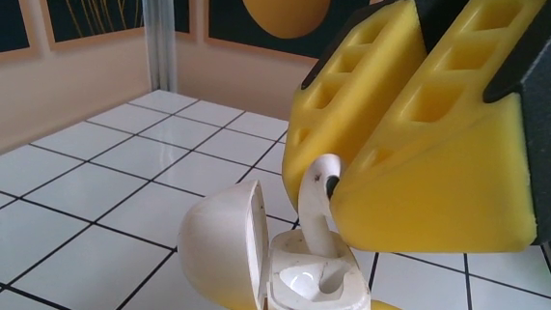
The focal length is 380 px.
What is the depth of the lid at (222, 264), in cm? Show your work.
Real size ≈ 2.2 cm
Edges: (221, 192), (224, 306)
Apparent size = sqrt((224 - 221)^2 + (306 - 192)^2) = 114 px
Distance from the camera = focal length * real size / apparent size = 380 * 2.2 / 114 = 7.3 cm
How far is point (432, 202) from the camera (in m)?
0.073
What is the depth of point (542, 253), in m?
0.470
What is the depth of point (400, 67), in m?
0.104
